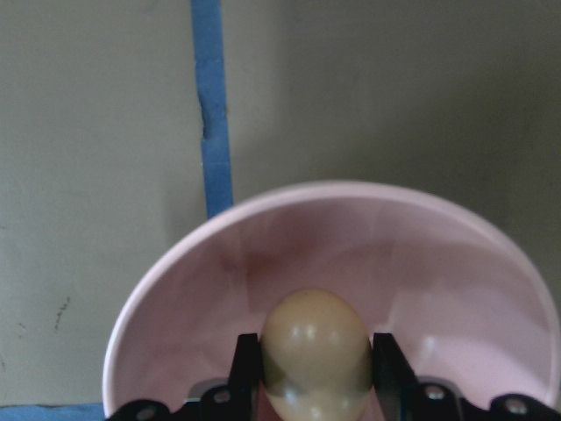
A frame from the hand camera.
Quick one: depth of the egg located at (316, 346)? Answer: Maybe 5.4 inches.
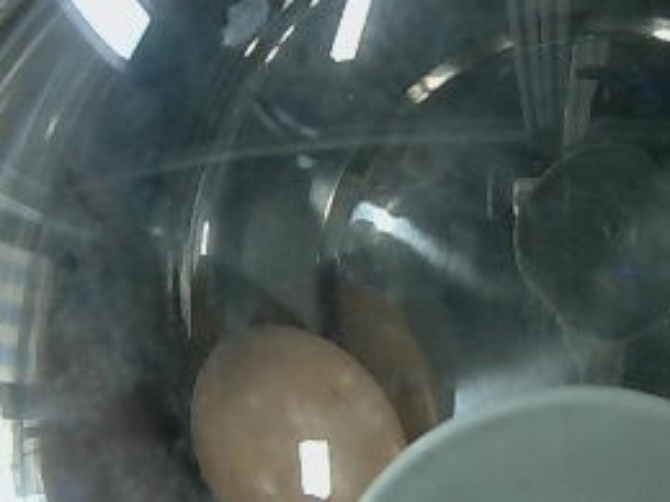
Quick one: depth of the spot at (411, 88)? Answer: Maybe 10.5 inches.
